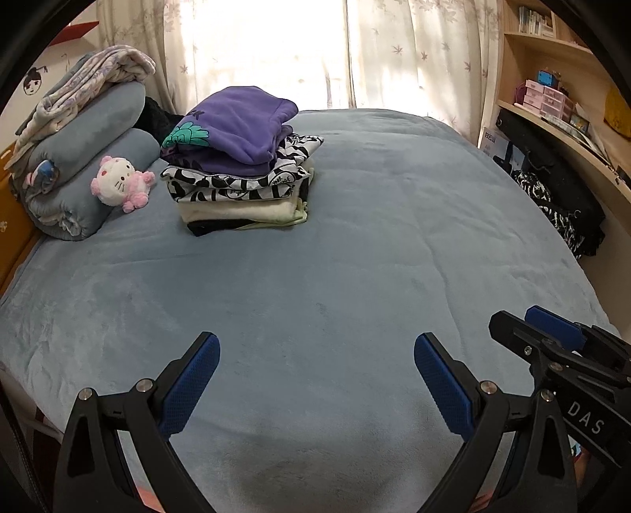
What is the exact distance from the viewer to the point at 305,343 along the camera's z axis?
300mm

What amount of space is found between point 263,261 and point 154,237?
318 mm

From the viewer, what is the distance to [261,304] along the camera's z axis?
1.124ft

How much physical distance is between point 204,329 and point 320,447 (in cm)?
22.6

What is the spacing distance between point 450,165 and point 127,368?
973 millimetres

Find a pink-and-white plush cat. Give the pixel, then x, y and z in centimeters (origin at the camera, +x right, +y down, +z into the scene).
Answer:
[120,188], at (-58.9, -24.1, 53.3)

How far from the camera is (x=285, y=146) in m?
0.48

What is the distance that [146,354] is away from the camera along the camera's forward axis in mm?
291

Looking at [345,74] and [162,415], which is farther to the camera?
[345,74]

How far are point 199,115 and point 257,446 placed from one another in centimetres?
53.6

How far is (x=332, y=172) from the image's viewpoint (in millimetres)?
620

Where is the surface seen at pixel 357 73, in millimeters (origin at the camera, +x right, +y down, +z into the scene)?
(228, -1035, 979)

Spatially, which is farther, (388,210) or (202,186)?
(388,210)

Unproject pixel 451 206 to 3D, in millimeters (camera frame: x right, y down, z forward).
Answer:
(332, -147, 509)

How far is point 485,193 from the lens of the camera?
0.56 m

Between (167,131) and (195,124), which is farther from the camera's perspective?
(167,131)

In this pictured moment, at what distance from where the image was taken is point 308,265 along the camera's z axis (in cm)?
39.3

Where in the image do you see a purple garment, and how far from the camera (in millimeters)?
[241, 126], 396 millimeters

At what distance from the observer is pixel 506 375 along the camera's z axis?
0.781 ft

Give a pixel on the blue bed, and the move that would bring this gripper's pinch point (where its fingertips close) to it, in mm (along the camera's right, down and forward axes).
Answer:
(355,257), offset (69, -52, 270)

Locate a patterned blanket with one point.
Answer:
(98, 75)
